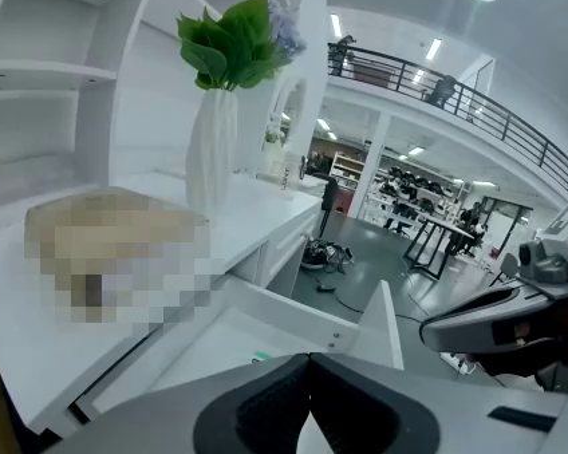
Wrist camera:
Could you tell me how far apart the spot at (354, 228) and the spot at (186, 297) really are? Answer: 377.8 cm
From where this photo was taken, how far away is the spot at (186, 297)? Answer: 18.8 cm
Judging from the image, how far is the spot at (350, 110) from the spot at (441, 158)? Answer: 241.2 cm
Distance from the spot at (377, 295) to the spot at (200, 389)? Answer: 33.7 cm
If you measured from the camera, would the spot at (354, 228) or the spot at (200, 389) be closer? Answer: the spot at (200, 389)
